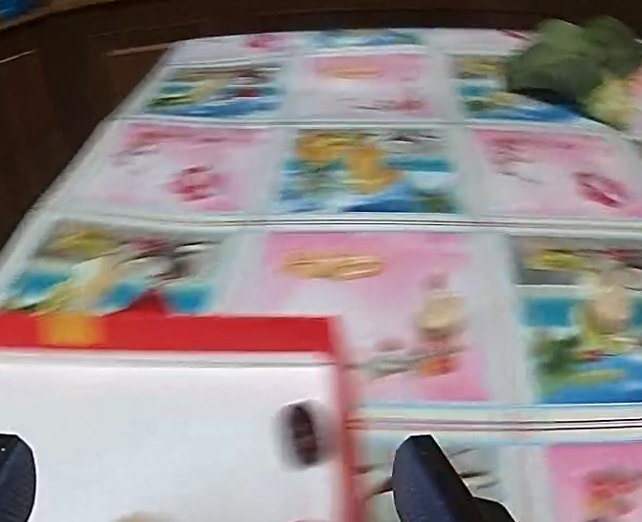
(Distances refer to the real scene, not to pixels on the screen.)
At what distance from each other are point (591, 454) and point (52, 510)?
221 millimetres

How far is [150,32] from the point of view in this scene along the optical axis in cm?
128.3

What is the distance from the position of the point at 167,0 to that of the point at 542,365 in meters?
1.242

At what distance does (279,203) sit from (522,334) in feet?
0.586

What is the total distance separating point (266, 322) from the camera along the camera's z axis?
25.4 centimetres

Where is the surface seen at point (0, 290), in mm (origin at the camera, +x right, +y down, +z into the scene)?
(-186, 16, 307)

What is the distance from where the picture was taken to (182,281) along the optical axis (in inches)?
12.72

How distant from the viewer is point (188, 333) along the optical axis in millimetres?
257

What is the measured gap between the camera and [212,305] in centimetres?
30.6

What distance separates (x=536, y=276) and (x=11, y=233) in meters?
1.519

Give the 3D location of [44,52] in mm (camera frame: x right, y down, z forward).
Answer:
(-669, -531, 1287)

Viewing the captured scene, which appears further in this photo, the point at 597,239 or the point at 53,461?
the point at 597,239

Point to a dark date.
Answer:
[302, 432]

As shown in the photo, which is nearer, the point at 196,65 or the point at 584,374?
the point at 584,374

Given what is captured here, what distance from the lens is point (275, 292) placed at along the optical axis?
314 millimetres

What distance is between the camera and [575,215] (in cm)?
35.9

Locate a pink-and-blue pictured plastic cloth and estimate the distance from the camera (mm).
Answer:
[411, 174], 405 mm

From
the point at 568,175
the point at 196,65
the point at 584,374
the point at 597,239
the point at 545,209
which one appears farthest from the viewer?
the point at 196,65

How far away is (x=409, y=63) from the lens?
560 mm
